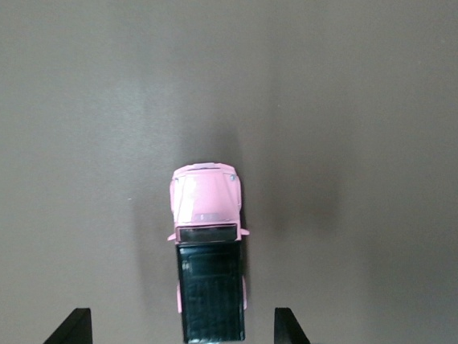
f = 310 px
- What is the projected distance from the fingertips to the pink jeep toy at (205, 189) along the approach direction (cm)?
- 5.7 cm
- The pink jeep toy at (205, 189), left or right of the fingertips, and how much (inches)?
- Right by 0.5 in
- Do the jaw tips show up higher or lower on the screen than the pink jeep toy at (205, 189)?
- Lower
